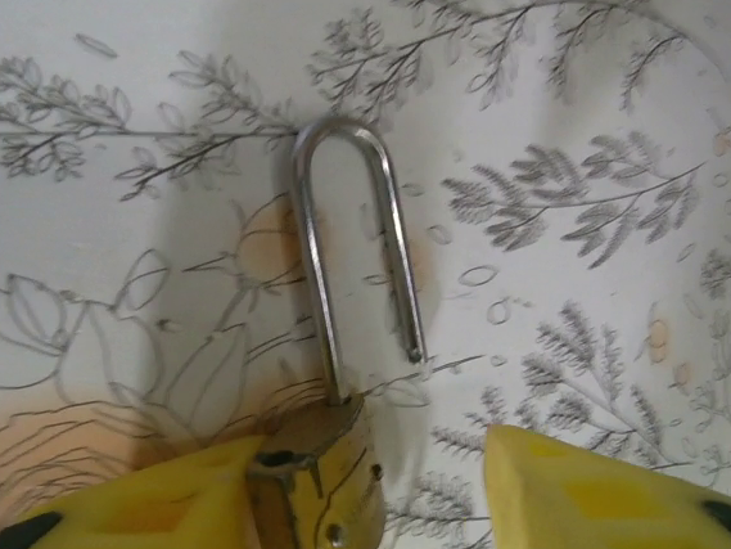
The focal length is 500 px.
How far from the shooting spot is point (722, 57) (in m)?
0.173

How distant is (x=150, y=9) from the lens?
0.271ft

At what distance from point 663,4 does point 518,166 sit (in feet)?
0.282

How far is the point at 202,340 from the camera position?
0.289ft

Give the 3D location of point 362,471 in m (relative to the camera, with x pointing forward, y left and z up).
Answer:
(0.087, 0.000, -0.034)

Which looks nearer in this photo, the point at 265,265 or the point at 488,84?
the point at 265,265

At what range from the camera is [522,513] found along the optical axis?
76mm

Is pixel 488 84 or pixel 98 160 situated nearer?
pixel 98 160

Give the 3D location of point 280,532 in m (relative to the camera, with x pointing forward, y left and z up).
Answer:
(0.074, 0.013, -0.038)

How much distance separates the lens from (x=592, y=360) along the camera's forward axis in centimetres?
14.0

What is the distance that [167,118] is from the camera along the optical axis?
84 mm

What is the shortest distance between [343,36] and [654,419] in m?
0.145

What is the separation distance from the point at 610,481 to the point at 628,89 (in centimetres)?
12.2

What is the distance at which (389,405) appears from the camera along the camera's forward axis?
0.107 metres

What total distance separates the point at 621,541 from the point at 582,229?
3.77 inches

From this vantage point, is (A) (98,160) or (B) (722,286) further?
(B) (722,286)

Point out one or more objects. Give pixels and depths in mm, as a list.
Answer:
- padlock [328,508]: 77 mm

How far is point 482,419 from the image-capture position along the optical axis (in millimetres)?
121
